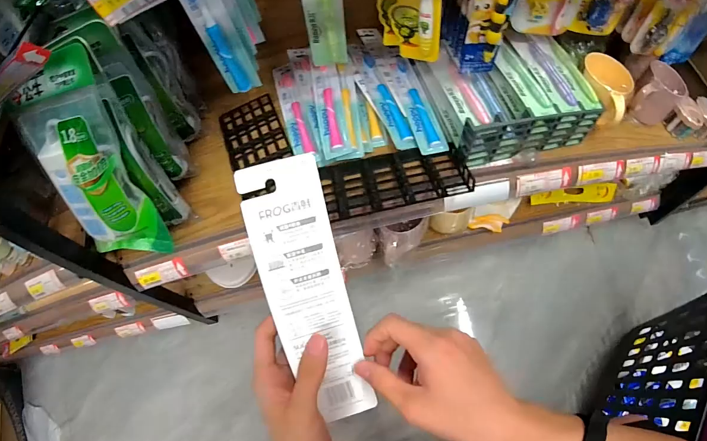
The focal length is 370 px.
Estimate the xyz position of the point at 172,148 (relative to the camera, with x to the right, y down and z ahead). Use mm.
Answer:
(-252, -105, 456)

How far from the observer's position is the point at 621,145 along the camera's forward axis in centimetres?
50.7

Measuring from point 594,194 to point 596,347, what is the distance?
37.4cm

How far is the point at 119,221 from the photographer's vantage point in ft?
1.275

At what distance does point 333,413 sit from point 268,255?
153 mm

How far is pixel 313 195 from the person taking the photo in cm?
28.7

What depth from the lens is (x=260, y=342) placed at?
0.939 ft

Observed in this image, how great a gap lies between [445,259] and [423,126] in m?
0.403

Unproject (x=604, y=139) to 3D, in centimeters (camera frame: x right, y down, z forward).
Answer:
(42.1, -15.5, 51.2)

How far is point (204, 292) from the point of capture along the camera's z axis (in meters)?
0.733

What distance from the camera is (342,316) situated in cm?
29.6

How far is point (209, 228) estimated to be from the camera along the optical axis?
481 mm

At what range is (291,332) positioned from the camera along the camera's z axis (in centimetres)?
28.9

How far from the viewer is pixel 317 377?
26.2cm

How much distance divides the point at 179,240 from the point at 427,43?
414 millimetres

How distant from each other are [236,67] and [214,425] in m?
0.764

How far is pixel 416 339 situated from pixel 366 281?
57.0 cm

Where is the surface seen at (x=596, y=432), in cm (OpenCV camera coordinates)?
(19.1, 16.7, 20.7)
